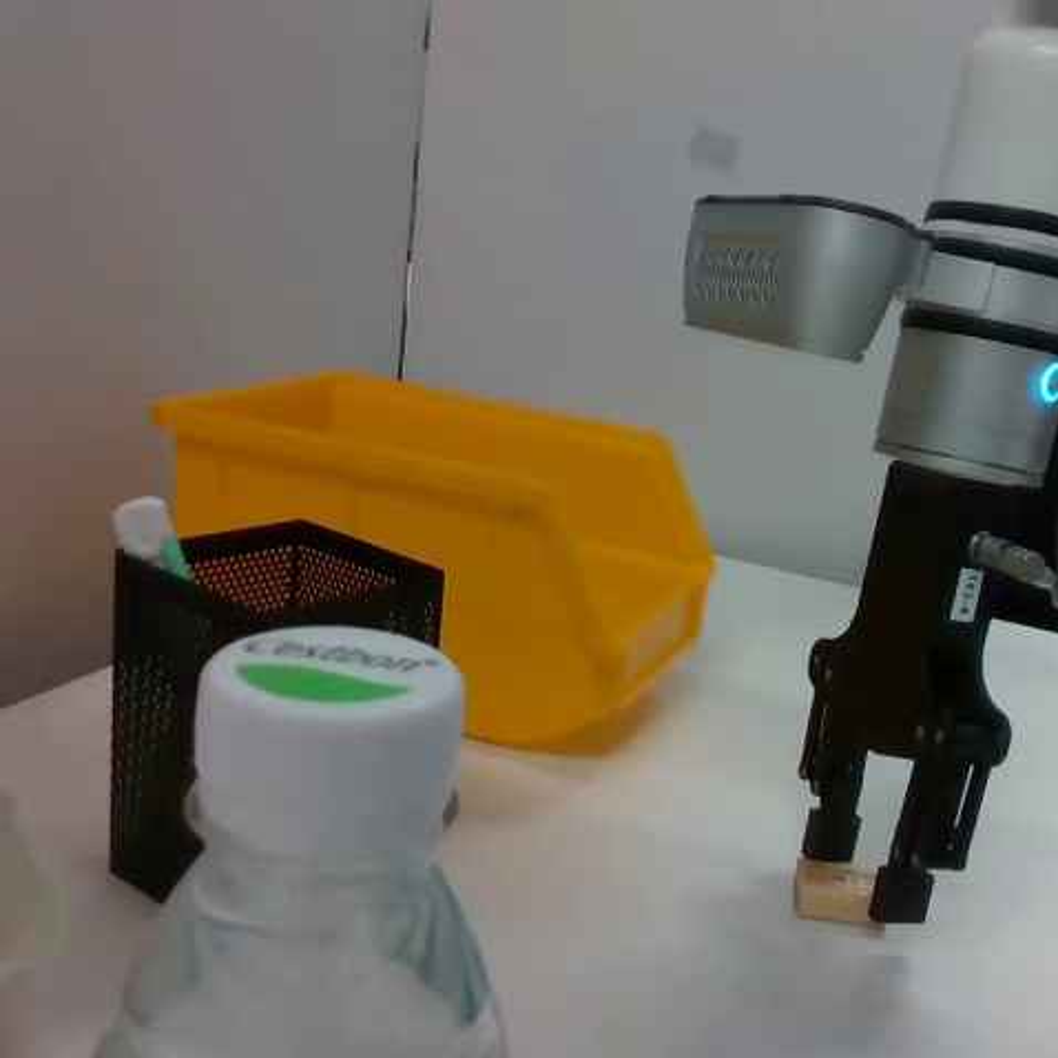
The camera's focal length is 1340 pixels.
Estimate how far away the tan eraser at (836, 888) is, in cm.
45.4
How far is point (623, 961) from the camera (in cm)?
42.7
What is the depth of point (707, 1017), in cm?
40.6
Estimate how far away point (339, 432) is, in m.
0.674
